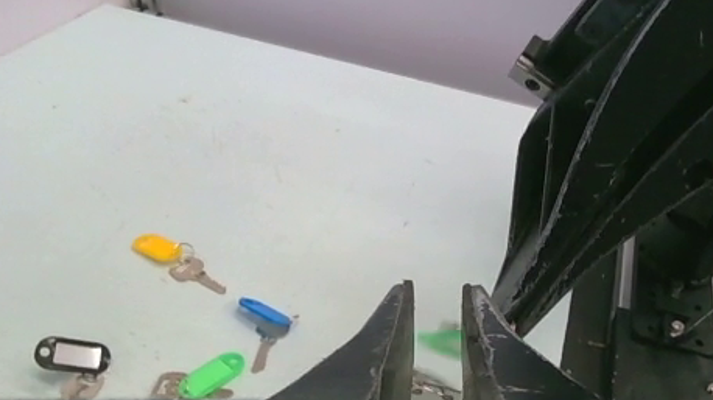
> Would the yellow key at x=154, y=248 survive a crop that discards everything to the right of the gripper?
yes
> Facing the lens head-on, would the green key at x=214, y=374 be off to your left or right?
right
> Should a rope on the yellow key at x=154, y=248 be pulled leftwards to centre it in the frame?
no
